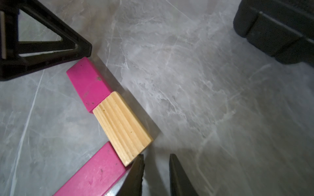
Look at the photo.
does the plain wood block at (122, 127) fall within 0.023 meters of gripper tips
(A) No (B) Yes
A
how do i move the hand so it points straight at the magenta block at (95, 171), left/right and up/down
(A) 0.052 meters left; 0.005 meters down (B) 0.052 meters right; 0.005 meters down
A
